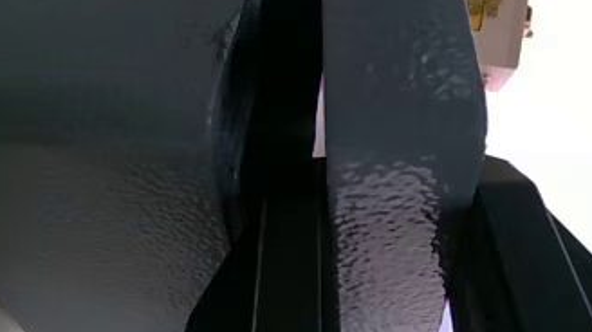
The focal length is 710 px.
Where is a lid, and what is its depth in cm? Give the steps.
Position in the image: (399, 46)
Endpoints: (324, 70), (477, 65)
Size in pixels = √((477 − 324)² + (70 − 65)²) = 153 px
Actual size ≈ 1.6 cm
Depth = focal length × actual size ÷ size in pixels = 710 × 1.6 ÷ 153 = 7.4 cm
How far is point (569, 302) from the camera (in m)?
0.07
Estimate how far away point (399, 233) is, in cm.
7.9
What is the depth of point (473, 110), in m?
0.07
